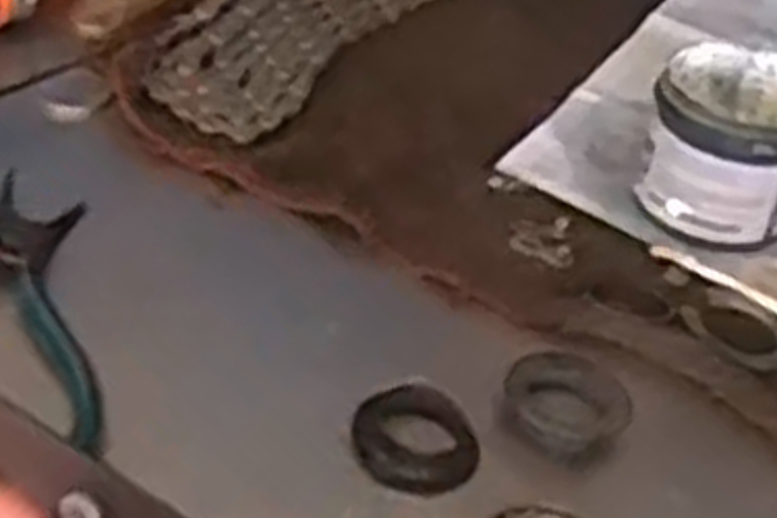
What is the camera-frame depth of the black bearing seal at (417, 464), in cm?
41.3
